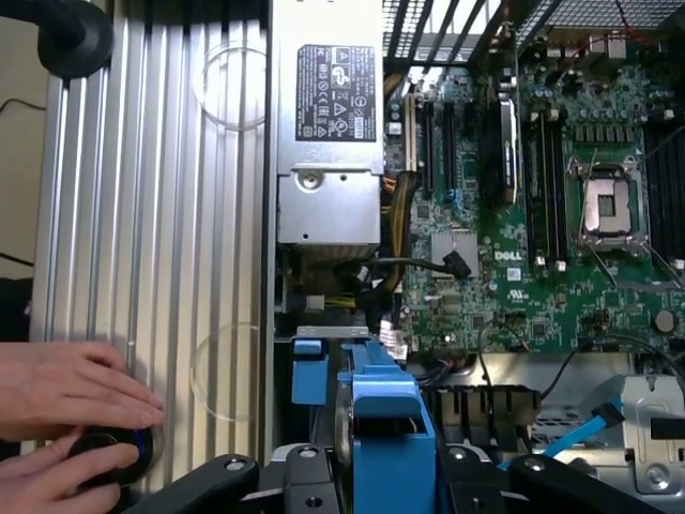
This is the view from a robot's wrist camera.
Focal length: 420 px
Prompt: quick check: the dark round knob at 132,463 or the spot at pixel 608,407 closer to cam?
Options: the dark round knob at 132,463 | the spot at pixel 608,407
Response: the spot at pixel 608,407

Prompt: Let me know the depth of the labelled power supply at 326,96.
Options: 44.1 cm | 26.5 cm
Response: 26.5 cm

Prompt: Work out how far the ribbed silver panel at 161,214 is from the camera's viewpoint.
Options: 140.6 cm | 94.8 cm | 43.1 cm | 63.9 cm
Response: 43.1 cm

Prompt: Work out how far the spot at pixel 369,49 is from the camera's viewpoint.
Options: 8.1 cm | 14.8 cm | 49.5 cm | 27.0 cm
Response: 27.0 cm

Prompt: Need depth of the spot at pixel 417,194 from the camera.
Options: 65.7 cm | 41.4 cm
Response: 41.4 cm

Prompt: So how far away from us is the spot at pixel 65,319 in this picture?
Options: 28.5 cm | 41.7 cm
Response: 41.7 cm

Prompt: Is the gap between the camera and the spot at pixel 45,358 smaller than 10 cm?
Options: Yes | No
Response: No

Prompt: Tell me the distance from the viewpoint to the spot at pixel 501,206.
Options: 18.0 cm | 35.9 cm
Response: 35.9 cm

